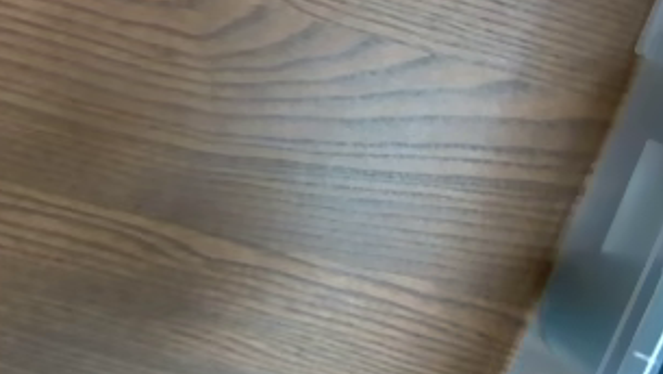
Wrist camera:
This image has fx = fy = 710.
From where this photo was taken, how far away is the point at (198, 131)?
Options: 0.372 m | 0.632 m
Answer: 0.372 m
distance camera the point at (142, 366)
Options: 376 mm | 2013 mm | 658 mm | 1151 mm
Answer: 376 mm
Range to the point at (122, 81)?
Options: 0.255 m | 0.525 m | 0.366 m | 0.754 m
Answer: 0.366 m
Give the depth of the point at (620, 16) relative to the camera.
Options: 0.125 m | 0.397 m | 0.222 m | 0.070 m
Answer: 0.397 m
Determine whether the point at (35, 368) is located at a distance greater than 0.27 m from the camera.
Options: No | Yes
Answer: Yes
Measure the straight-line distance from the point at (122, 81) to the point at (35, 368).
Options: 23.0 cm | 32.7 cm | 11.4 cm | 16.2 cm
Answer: 16.2 cm
